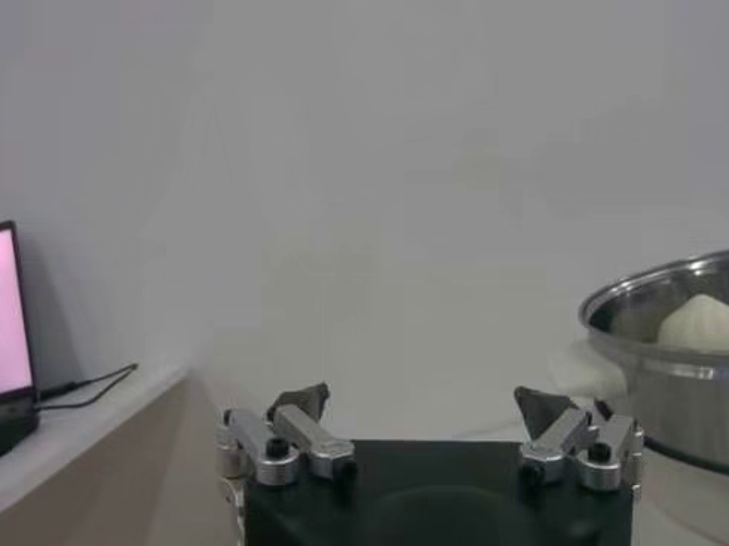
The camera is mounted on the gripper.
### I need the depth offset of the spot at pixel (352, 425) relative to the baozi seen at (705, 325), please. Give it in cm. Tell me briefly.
31.1 cm behind.

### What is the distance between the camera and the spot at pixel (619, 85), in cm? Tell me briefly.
Looks like 58.9 cm.

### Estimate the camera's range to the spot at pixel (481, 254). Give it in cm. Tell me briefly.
Looks like 64.0 cm.

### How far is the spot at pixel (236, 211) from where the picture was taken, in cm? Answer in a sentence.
The spot at pixel (236, 211) sits about 66.8 cm away.

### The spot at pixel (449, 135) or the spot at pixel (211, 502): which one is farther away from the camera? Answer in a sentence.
The spot at pixel (211, 502) is the more distant one.

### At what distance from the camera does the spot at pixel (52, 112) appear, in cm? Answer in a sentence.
It's roughly 68.0 cm from the lens.

